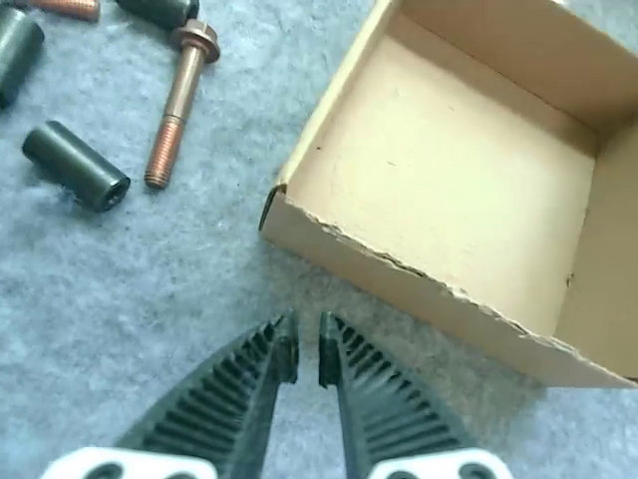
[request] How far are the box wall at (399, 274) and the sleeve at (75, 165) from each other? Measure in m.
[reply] 0.124 m
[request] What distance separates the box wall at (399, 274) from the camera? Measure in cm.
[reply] 15.8 cm
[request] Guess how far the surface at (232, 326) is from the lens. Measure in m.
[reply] 0.177 m
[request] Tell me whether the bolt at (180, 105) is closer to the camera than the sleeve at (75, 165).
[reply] nope
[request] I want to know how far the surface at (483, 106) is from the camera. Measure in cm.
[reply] 24.6 cm
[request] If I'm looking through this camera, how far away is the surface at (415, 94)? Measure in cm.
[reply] 23.5 cm
